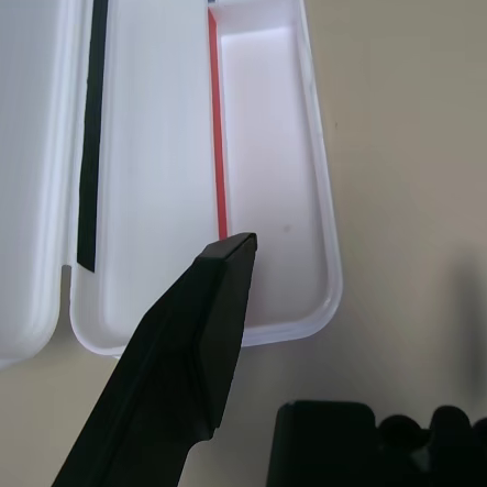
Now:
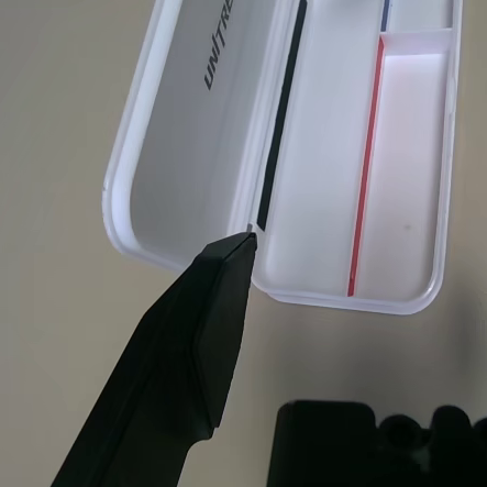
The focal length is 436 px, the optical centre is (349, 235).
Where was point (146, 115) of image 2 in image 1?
out of view
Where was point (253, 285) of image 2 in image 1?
hidden
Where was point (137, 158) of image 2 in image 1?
out of view
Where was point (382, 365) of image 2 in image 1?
out of view
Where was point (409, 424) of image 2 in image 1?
on the gripper
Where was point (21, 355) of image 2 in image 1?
out of view
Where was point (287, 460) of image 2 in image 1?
on the gripper
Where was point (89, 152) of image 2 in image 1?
out of view
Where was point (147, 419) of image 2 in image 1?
on the gripper
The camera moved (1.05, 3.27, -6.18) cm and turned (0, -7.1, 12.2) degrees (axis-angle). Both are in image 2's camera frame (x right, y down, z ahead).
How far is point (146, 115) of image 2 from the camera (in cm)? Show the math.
Match in image 1: out of view, so can't triangulate
Estimated depth ≈ 13.5 cm
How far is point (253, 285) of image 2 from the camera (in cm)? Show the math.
Match in image 1: hidden, so can't triangulate
Estimated depth ≈ 21.0 cm
